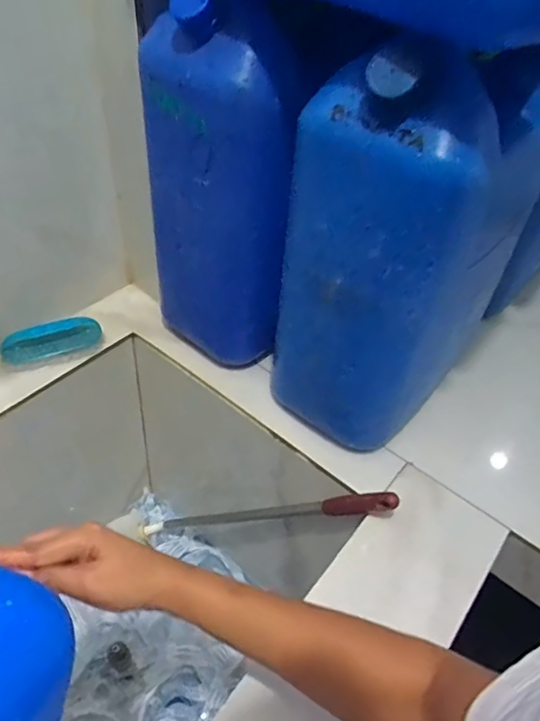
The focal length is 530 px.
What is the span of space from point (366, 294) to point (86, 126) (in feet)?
1.358

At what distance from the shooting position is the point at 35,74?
0.592 metres

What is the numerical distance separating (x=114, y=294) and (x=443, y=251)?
0.525 meters

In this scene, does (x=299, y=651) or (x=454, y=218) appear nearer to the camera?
(x=299, y=651)

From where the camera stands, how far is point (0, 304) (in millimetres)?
659

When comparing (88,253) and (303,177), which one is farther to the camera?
(88,253)

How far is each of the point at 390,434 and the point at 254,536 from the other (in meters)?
0.409

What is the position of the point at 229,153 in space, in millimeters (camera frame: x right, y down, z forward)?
(-38, -193, 495)

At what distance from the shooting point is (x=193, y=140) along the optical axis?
51.1cm

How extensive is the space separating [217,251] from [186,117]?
0.458 ft

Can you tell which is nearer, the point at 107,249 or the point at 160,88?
the point at 160,88

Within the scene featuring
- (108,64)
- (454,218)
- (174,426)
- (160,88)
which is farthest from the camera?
(174,426)

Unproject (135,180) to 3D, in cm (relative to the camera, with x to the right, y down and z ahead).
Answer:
(-17.7, -23.7, 70.0)

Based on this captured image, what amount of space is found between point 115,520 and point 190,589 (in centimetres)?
56.0

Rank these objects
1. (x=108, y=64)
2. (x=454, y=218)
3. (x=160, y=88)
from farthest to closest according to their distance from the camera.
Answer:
(x=108, y=64), (x=160, y=88), (x=454, y=218)

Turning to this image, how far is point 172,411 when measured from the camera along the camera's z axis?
85.7 cm

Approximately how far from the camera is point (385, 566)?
585 millimetres

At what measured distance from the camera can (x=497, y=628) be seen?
646 millimetres

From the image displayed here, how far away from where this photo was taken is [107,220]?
72.8 cm

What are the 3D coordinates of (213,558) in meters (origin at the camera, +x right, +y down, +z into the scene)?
(-0.096, 0.338, 0.915)

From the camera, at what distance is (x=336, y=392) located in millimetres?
562

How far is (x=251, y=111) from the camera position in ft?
1.528

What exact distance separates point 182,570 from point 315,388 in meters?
0.246
